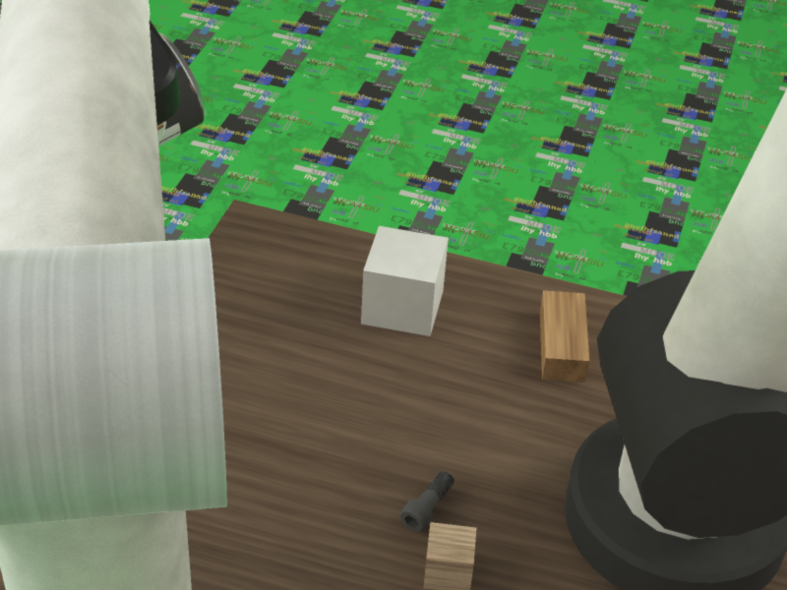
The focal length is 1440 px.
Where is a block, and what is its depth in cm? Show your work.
Pixel: (450, 557)
Edges: (427, 555), (473, 560)
Span in the image = √((473 − 427)² + (560 − 555)²) = 46 px
True span ≈ 2.8 cm
Depth = focal length × true span / span in the image = 1440 × 2.8 / 46 = 87.7 cm
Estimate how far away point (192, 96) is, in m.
1.023
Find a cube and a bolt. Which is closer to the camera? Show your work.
Cube: at (403, 280), depth ≈ 102.2 cm
Bolt: at (426, 502), depth ≈ 91.5 cm
Depths: 91.5 < 102.2
Closer: bolt
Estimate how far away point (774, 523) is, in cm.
89.0
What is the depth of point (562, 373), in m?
1.019
